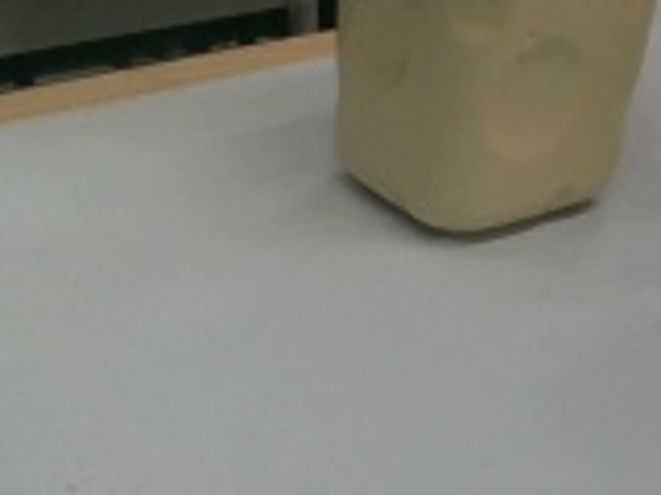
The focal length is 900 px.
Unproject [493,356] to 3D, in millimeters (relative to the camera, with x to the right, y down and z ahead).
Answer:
(45, 32, 265)

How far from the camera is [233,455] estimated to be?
22.4 cm

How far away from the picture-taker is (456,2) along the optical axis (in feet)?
0.923

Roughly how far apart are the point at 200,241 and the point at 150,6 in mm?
1588

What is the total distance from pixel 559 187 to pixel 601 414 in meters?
0.103

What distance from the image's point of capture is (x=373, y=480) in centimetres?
21.9

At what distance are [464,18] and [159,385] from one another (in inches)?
5.56

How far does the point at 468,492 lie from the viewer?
8.56 inches

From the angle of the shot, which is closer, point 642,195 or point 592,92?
point 592,92

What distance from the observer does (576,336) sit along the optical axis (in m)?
0.277

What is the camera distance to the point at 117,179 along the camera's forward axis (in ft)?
1.188

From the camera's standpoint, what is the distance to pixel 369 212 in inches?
13.40

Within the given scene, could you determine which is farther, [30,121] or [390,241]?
[30,121]

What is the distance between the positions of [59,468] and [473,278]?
5.87 inches

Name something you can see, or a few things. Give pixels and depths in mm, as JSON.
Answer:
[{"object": "cup", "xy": [501, 39], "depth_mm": 284}]

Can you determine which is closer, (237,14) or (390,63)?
(390,63)

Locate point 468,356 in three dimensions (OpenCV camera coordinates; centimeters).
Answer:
(3.8, 3.2, 26.5)

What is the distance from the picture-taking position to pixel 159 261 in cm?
30.6
